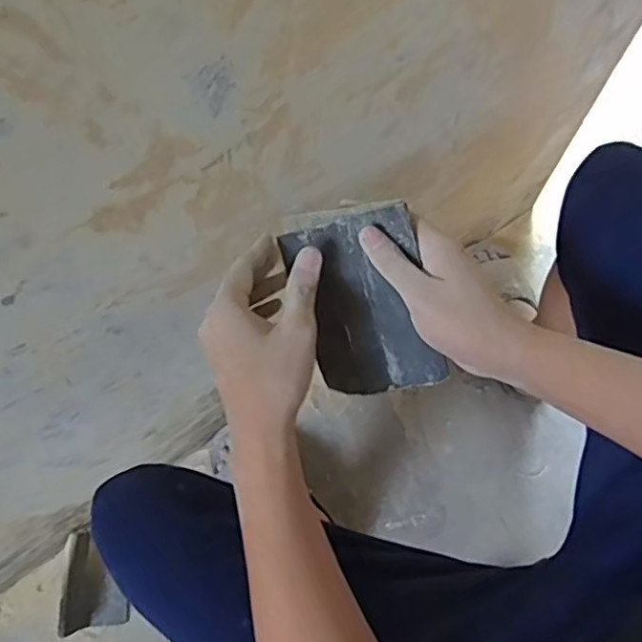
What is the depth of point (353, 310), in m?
0.479
